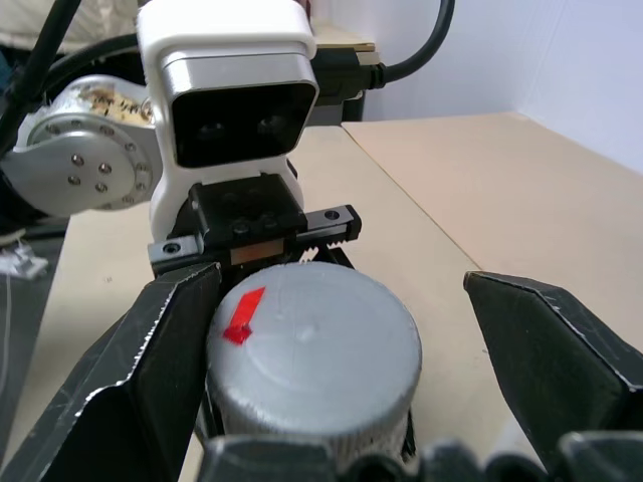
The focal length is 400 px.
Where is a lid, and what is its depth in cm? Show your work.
Location: (313, 346)
Edge pixels: (209, 332), (416, 385)
Apparent size = √((416 - 209)² + (385 - 332)²) = 214 px
Physical size ≈ 4.5 cm
Distance from the camera = focal length · physical size / apparent size = 400 · 4.5 / 214 = 8.4 cm
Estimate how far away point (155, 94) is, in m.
0.101
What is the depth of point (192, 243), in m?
0.132
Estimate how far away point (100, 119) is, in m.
0.175
